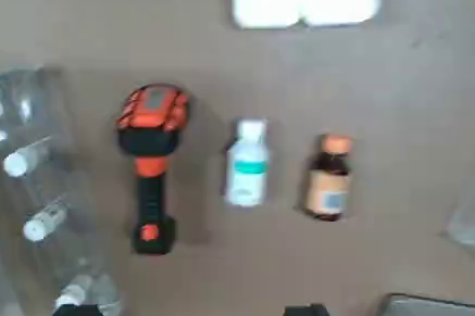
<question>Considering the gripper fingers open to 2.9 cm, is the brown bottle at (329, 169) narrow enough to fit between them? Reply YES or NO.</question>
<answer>NO.</answer>
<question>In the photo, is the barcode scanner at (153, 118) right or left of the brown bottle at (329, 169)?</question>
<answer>left</answer>
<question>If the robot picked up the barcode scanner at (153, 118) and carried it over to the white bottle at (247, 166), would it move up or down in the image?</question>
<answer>down</answer>
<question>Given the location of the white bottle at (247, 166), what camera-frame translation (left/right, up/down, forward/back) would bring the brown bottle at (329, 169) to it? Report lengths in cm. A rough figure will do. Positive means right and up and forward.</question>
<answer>[-10, 0, -1]</answer>
